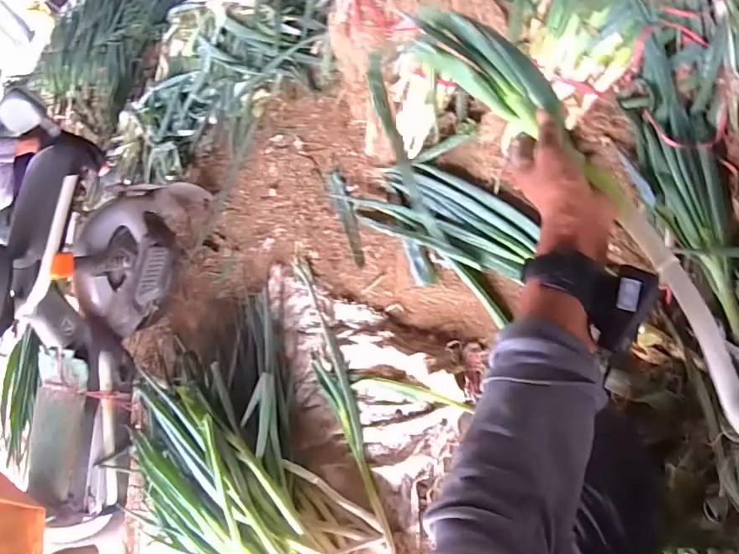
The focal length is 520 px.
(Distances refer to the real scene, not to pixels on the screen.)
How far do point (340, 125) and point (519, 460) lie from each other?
1214 mm

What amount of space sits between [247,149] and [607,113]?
3.382 ft

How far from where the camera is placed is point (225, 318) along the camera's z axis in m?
1.303

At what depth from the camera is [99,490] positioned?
1060 mm

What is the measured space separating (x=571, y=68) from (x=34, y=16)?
951.4 centimetres

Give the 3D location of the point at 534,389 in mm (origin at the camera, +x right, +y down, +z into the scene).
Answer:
(112, 74, 333)

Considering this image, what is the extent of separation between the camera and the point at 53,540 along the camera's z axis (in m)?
0.903

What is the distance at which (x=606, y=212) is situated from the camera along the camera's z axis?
41.2 cm

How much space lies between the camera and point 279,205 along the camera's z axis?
136.6 cm

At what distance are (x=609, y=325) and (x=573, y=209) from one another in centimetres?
10.1

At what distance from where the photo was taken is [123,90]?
229.7 centimetres

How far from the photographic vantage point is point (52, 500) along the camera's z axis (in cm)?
95.1

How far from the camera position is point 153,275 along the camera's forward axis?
1253mm

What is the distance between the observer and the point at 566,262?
0.379 meters

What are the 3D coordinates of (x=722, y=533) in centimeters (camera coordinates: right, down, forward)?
(46.4, 31.7, 49.7)

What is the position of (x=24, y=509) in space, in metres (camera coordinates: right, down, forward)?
(-0.714, 0.435, 0.801)

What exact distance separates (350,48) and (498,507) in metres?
1.103
